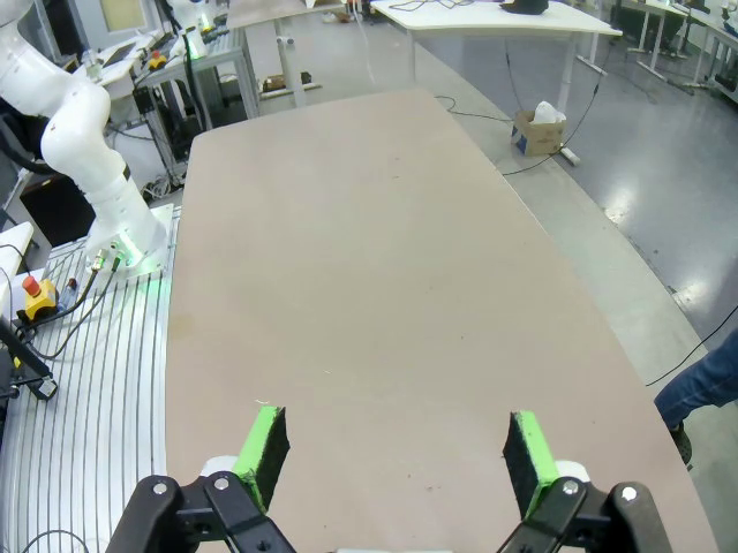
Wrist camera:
In this image, the depth of the spot at column 167, row 497 is roughly 8 cm.
In camera coordinates, the spot at column 595, row 175 has a depth of 218 cm.
The Euclidean distance from the spot at column 540, row 165 to the spot at column 167, row 497 measures 256 cm.
